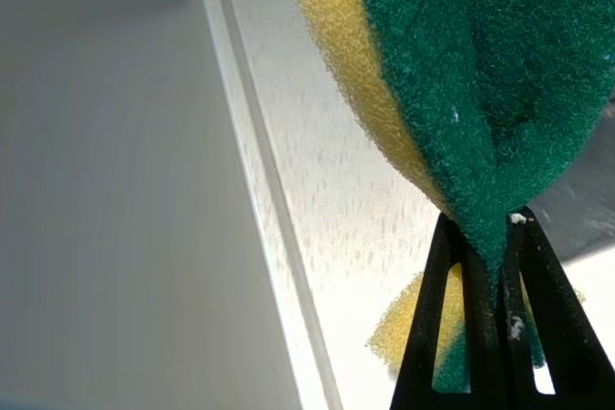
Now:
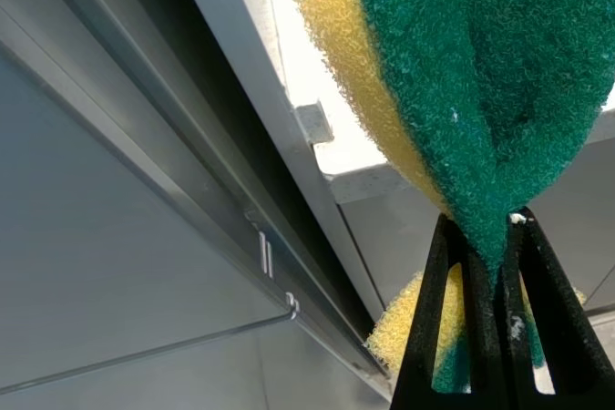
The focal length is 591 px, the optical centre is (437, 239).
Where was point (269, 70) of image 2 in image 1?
out of view
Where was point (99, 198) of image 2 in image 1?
out of view
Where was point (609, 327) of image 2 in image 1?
out of view
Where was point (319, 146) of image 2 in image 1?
out of view
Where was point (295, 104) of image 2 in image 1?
out of view
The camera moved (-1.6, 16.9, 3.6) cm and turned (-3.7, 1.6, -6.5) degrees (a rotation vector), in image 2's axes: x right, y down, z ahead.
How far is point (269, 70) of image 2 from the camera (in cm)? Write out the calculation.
Match in image 1: out of view, so can't triangulate
Estimated depth ≈ 27.6 cm
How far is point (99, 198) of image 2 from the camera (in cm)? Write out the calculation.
Match in image 1: out of view, so can't triangulate
Estimated depth ≈ 23.3 cm
